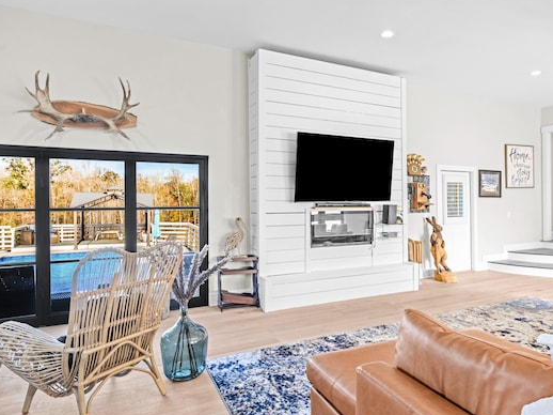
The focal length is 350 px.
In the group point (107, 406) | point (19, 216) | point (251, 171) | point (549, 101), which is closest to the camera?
point (107, 406)

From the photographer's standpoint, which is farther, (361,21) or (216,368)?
(361,21)

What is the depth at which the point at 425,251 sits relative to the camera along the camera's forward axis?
606 cm

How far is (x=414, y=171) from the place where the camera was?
575 cm

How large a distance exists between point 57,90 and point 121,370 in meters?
3.10

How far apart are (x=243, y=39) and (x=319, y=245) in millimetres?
2820

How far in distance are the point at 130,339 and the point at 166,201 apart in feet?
7.90

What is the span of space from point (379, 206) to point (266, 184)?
1886 millimetres

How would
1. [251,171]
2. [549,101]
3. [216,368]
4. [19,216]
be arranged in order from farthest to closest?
[549,101] → [251,171] → [19,216] → [216,368]

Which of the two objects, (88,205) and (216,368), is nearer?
(216,368)

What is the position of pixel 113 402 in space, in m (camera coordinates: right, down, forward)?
(-1.08, 1.29, 2.34)

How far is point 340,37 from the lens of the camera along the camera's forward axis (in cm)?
421

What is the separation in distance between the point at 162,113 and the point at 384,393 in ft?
13.0

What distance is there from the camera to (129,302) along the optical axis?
217cm

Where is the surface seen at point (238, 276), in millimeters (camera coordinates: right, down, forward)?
(-505, 925, 4689)

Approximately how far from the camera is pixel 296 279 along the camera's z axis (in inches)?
175

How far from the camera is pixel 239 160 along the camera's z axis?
4680 millimetres

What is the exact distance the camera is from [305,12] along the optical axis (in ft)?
11.9

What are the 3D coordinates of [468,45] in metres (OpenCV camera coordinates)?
(2.46, -2.08, 4.40)

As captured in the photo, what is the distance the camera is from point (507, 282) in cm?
551

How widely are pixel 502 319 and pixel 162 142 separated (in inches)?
174

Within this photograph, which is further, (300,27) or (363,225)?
(363,225)

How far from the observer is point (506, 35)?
13.5 ft
